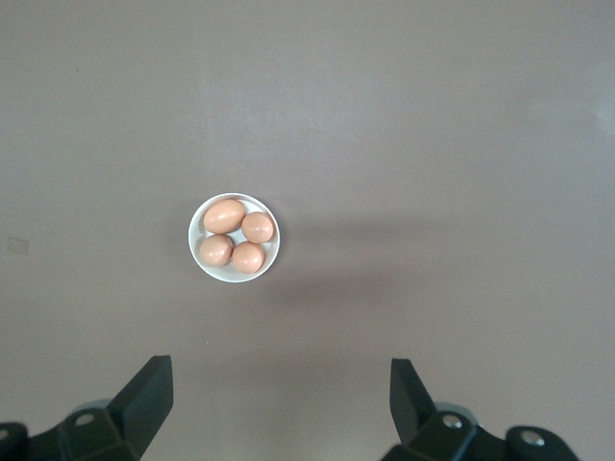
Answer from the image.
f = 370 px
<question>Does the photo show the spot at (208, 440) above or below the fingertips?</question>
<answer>In the photo, the spot at (208, 440) is below the fingertips.</answer>
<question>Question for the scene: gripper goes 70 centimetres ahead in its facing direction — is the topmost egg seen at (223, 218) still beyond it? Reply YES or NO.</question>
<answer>NO</answer>
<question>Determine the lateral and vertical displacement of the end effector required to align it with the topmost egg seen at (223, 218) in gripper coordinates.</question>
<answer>In the gripper frame, pointing the fingers straight at the topmost egg seen at (223, 218) calls for a shift of 10.0 centimetres to the left and 3.9 centimetres up.</answer>
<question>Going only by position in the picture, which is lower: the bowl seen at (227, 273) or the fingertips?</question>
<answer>In the picture, the fingertips appear lower than the bowl seen at (227, 273).</answer>
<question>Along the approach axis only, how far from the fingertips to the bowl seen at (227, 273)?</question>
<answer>33.5 centimetres.</answer>
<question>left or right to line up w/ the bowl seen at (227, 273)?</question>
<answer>Going by the photo, left.</answer>
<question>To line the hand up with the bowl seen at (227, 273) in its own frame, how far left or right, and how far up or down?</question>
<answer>The alignment correction needed for the bowl seen at (227, 273) in gripper coordinates is 9.7 centimetres to the left and 3.4 centimetres down.</answer>
